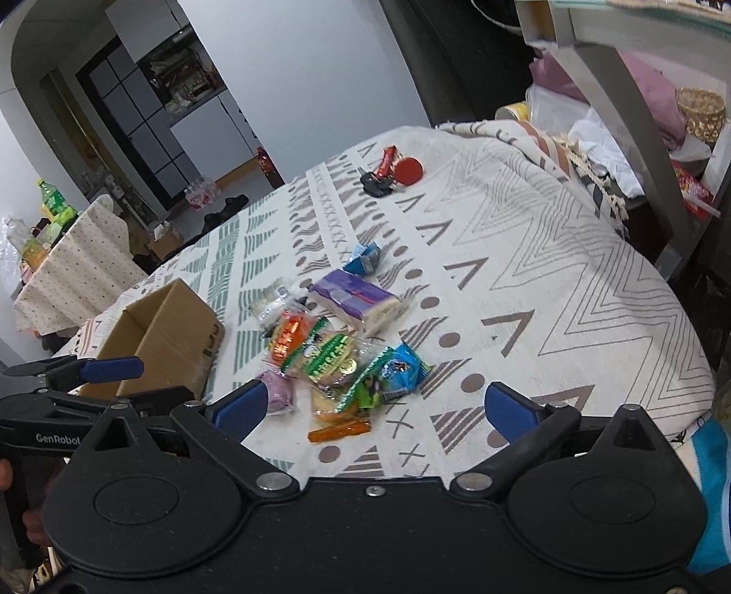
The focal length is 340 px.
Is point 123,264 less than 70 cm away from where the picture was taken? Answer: No.
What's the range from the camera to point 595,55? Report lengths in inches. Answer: I'd say 6 in.
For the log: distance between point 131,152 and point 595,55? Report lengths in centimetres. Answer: It's about 378 cm.
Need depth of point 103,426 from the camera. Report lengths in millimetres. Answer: Approximately 64 mm.
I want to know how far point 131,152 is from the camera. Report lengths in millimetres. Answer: Its depth is about 2547 mm.
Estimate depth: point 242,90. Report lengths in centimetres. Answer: About 125 cm from the camera.
